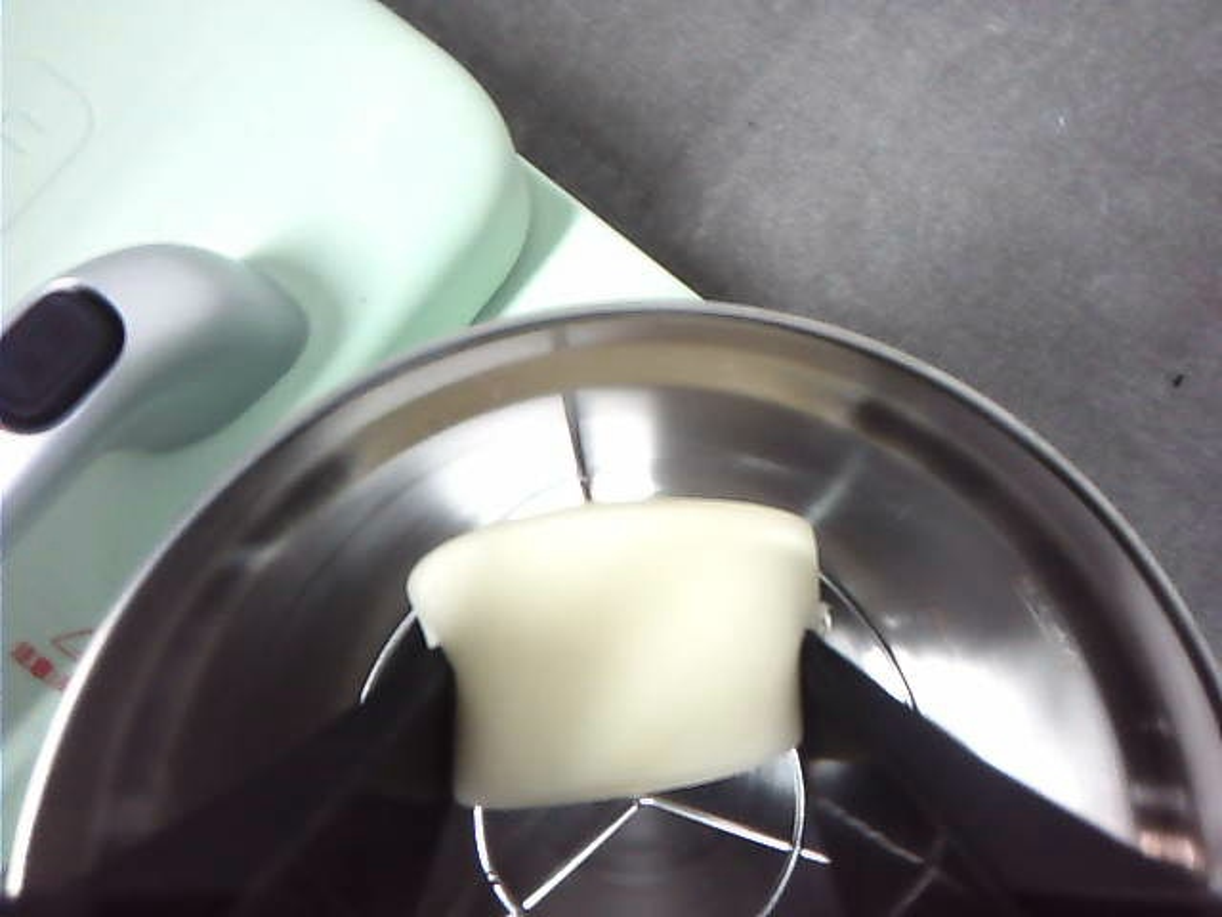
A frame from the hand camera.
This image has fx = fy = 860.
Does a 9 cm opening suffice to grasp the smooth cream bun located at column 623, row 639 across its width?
Yes.
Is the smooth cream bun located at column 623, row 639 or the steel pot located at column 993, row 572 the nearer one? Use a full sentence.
Of the smooth cream bun located at column 623, row 639 and the steel pot located at column 993, row 572, nearest the camera position is the smooth cream bun.
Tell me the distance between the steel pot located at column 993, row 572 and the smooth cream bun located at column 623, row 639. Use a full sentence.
Going straight from the steel pot located at column 993, row 572 to the smooth cream bun located at column 623, row 639 covers 5.8 cm.
